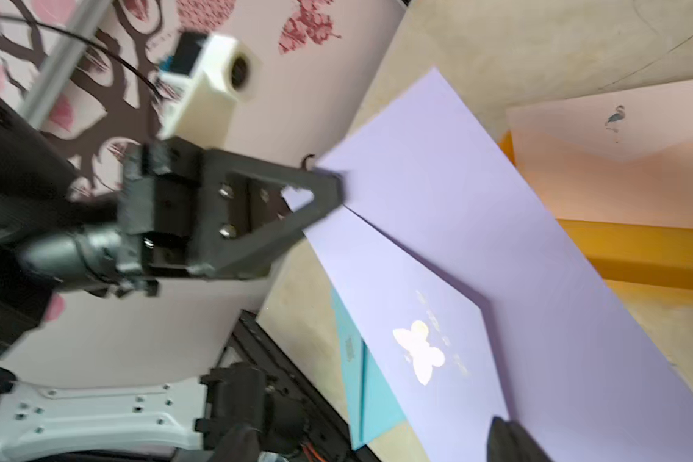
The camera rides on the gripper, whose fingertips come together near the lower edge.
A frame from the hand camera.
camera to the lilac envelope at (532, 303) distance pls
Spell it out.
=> nineteen centimetres
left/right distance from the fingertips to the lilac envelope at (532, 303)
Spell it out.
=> right seven centimetres
